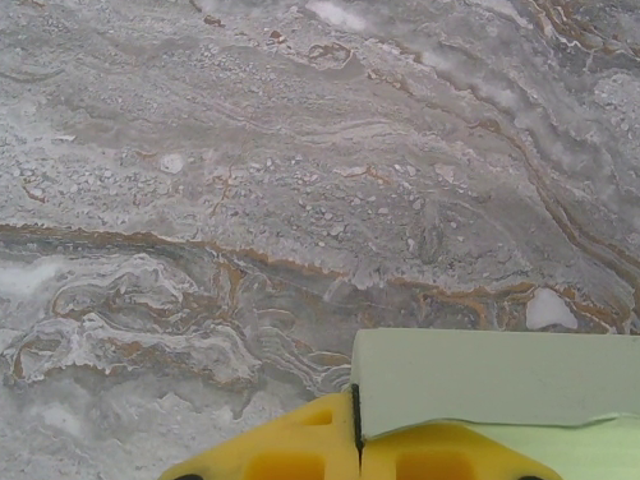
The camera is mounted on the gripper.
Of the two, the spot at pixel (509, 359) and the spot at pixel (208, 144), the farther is the spot at pixel (208, 144).
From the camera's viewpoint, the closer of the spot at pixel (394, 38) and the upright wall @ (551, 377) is the upright wall @ (551, 377).
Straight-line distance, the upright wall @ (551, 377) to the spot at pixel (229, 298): 150 mm.
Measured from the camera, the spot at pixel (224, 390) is 202 mm away.
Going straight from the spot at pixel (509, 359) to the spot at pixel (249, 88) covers 196 mm.
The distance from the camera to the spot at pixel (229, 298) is 214 mm.
